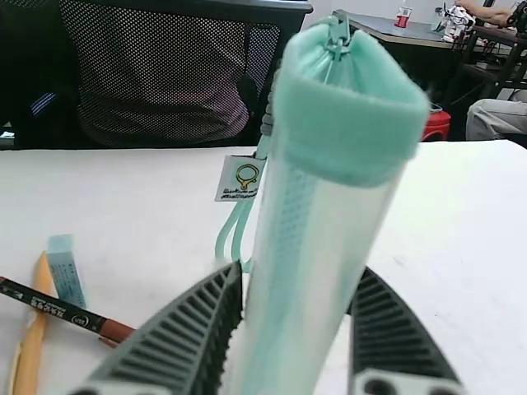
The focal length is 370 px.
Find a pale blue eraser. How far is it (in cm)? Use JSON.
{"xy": [59, 253], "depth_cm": 24.1}
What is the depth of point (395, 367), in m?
0.08
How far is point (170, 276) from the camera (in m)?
0.31
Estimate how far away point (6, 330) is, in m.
0.26
